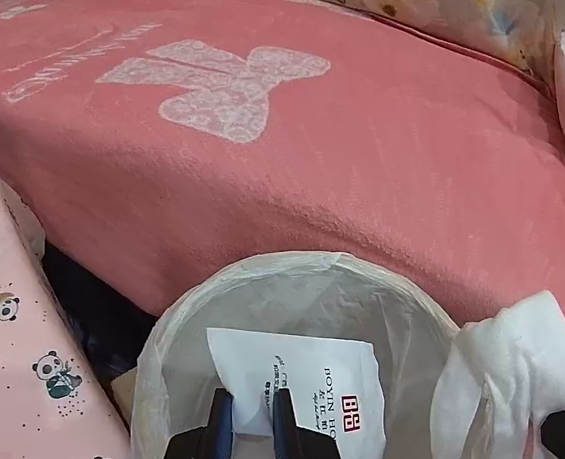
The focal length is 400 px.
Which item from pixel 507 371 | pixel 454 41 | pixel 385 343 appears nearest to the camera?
pixel 507 371

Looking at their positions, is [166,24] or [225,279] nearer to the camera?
[225,279]

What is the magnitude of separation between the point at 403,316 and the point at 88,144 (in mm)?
325

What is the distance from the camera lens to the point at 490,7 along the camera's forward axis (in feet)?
2.15

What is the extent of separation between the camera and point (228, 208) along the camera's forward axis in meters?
0.34

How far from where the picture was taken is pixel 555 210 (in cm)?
39.8

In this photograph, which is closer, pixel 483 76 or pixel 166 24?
pixel 166 24

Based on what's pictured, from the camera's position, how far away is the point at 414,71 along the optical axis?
575 millimetres

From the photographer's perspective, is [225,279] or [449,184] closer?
[225,279]

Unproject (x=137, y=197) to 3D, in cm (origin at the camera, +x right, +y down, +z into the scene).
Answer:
(-13.9, -3.4, 37.0)

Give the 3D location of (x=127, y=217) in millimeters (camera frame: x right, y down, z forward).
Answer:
(-158, -16, 391)

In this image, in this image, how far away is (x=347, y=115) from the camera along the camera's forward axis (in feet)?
1.38

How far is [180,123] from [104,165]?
0.280 feet

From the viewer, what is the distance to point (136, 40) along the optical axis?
50.4 centimetres

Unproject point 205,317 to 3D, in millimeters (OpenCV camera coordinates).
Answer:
(-53, 60, 267)

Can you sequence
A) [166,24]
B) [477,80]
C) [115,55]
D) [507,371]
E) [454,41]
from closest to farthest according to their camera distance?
[507,371], [115,55], [166,24], [477,80], [454,41]

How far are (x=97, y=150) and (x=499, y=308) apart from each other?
388 millimetres

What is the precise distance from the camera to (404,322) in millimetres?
305

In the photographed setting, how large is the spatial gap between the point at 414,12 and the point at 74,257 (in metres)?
0.80

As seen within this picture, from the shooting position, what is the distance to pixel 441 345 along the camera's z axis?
28.2cm

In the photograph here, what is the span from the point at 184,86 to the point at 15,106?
0.642 ft

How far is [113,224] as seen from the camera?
0.41 metres

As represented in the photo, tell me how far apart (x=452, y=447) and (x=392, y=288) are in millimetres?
158
